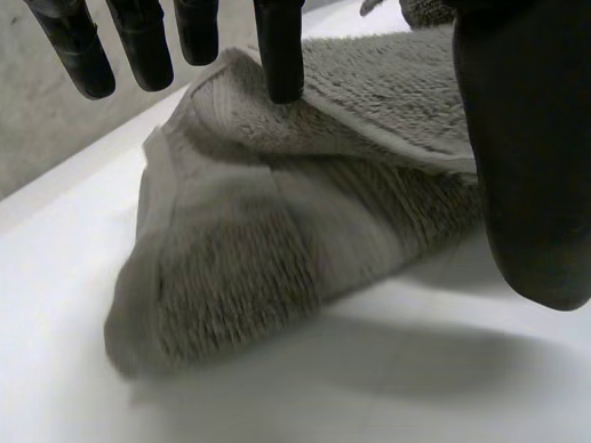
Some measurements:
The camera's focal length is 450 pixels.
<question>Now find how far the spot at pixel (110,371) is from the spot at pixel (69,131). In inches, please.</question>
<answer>Looks like 17 inches.</answer>
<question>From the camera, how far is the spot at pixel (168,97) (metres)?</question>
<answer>Approximately 0.67 metres.</answer>
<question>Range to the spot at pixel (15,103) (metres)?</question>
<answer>0.52 metres, roughly.</answer>
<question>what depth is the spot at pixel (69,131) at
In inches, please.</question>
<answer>Maybe 22 inches.</answer>
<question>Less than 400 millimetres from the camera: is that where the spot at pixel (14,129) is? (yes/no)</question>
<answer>No.</answer>
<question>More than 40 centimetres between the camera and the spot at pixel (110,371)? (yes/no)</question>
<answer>No.</answer>
